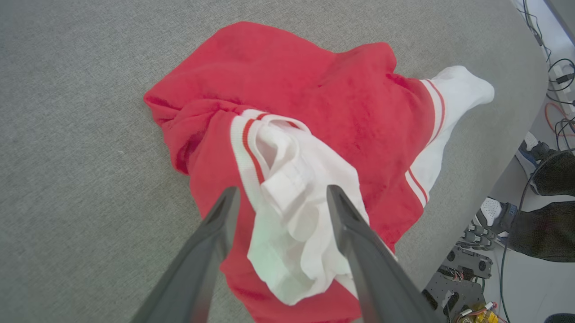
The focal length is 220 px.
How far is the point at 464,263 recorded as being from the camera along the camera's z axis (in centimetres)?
47.5

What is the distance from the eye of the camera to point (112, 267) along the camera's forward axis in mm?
147

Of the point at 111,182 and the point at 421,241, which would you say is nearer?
the point at 111,182

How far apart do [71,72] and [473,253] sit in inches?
28.90

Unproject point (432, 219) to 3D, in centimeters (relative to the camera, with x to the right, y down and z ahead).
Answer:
(16.3, 7.3, 24.0)

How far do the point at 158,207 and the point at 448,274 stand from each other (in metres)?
0.621

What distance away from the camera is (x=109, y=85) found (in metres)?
0.166

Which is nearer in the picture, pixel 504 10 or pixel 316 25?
pixel 316 25

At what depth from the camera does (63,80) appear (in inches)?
6.36

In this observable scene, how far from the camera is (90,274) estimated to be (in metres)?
0.143

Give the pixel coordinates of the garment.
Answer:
(315, 89)

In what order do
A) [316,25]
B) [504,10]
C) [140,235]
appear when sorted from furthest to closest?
[504,10], [316,25], [140,235]

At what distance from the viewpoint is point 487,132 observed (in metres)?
0.267

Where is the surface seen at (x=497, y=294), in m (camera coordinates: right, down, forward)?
(0.564, 0.374, 0.545)

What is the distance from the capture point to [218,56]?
6.42 inches

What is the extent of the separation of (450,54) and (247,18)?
0.240 meters

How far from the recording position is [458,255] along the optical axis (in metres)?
0.474

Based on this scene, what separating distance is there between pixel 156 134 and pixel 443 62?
0.309 metres
